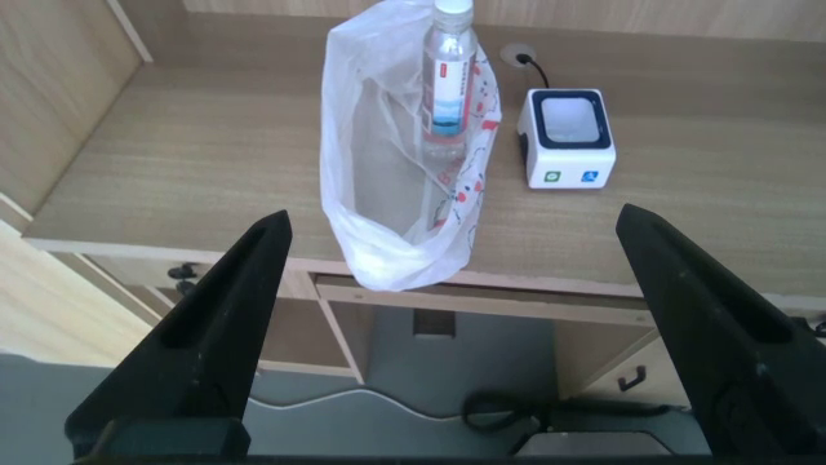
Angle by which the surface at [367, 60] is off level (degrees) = 75
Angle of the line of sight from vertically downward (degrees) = 33
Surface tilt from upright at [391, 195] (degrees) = 85
